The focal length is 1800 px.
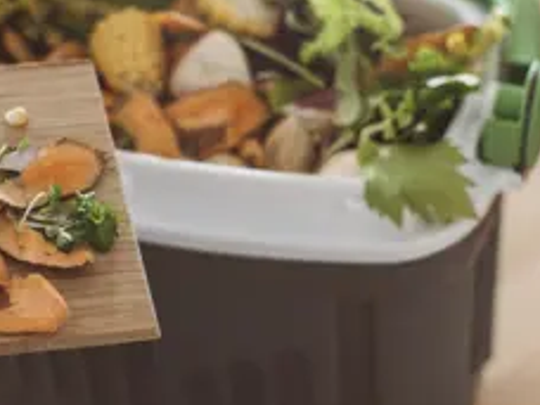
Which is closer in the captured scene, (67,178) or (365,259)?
(67,178)

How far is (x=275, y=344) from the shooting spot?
1.22 metres

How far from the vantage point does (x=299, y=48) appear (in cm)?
125

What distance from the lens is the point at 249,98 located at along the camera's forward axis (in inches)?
47.3

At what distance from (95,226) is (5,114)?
10 cm

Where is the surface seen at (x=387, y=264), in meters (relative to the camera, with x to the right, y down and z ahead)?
(0.07, 0.04, 1.12)

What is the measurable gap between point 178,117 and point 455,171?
199 mm

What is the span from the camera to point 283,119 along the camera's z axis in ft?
3.98

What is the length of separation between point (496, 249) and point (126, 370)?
28 centimetres

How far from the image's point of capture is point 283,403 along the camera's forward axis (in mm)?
1291

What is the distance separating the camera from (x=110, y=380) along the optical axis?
4.26 ft

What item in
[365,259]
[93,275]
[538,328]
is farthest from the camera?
[538,328]

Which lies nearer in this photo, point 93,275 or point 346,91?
point 93,275

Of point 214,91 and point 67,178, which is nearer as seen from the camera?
point 67,178

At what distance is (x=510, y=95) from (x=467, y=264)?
4.8 inches

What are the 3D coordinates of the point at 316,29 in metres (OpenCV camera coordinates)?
(0.03, -0.12, 1.23)

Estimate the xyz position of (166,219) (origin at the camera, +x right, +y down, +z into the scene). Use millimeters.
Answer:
(-65, 10, 1128)

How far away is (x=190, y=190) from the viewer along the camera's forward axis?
113cm

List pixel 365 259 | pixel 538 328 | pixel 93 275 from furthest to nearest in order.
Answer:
1. pixel 538 328
2. pixel 365 259
3. pixel 93 275

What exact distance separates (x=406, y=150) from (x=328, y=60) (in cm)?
13

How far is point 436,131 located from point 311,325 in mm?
158

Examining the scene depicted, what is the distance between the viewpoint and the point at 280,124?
120cm

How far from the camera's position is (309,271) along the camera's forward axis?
1.14 m
